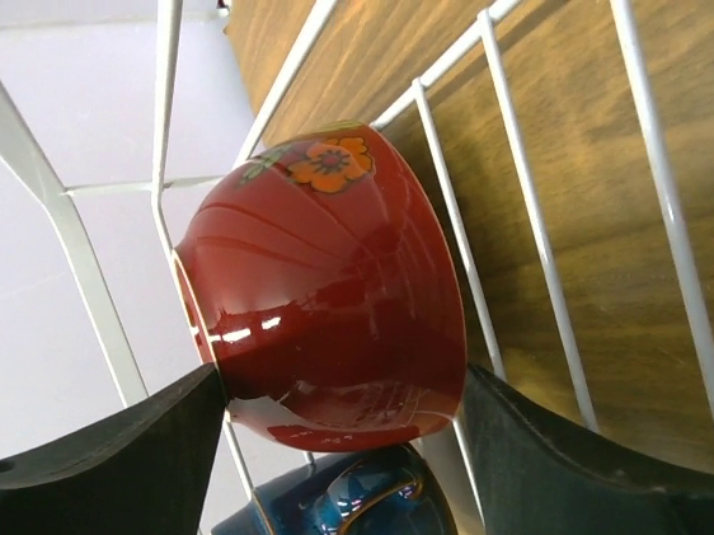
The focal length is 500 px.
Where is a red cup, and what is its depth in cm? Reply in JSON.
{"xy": [318, 285], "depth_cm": 12.6}
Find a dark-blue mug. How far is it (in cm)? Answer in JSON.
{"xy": [350, 533], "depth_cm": 17.0}
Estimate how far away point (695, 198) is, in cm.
9.3
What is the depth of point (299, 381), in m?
0.13
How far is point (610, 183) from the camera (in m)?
0.11
